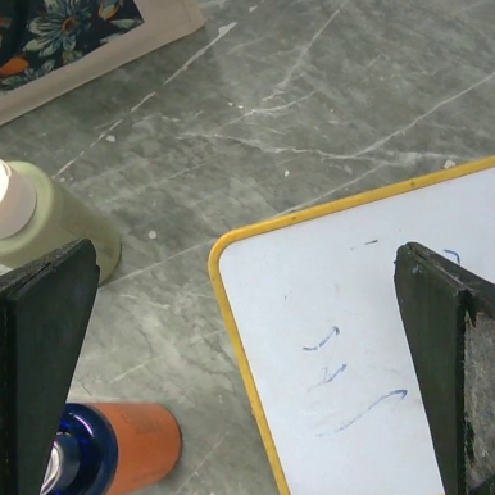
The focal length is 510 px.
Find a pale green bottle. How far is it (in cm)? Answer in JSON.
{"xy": [14, 216], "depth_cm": 31.7}
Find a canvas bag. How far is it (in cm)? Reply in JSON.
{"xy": [3, 30], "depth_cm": 42.0}
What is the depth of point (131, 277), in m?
0.436
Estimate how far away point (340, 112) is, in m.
0.470
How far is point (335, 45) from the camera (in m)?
0.499
